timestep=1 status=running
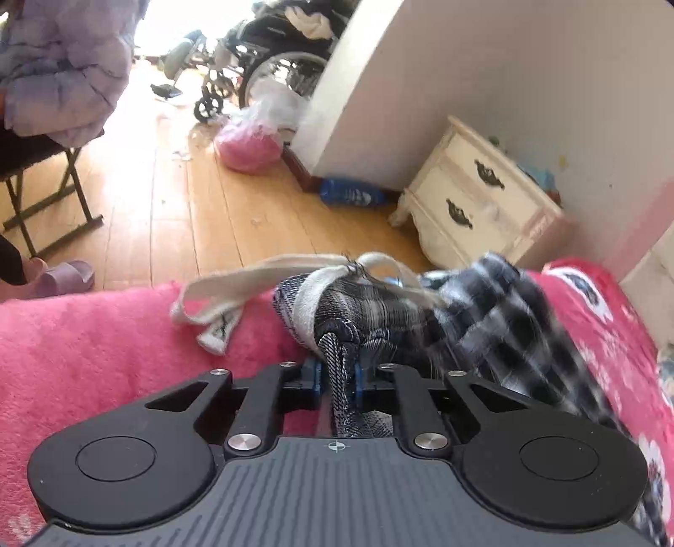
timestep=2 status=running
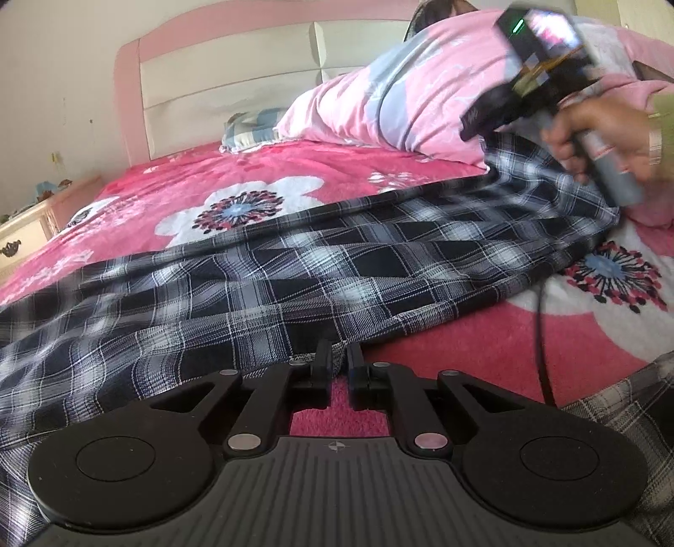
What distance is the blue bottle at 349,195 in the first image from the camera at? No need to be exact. 1227 millimeters
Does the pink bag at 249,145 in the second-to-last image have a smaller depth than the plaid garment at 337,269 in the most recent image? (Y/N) N
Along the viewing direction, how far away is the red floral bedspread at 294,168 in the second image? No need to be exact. 503 millimeters
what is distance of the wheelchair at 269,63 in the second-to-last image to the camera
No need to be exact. 1095 millimeters
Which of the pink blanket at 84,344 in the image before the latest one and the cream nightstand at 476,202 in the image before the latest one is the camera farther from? the cream nightstand
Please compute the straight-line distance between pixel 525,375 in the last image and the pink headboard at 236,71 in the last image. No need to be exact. 1086 millimeters
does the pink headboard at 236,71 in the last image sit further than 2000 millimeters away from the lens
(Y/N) N
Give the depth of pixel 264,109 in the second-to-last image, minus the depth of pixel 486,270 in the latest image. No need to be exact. 913 millimeters
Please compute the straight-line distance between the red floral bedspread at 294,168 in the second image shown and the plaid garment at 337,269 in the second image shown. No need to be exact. 347 millimeters
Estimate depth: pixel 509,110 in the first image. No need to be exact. 1154 millimeters
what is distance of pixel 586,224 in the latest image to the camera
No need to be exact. 238 millimeters
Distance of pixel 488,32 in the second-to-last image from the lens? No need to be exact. 839 millimeters
